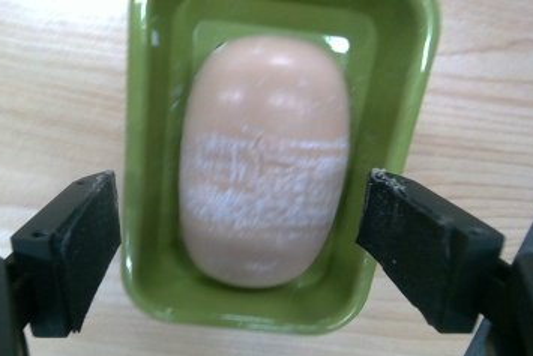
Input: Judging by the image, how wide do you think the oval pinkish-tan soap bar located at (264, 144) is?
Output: Around 5.4 cm.
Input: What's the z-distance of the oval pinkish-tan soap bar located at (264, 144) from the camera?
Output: Around 10.3 cm.
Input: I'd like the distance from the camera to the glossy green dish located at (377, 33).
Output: Around 11.2 cm.
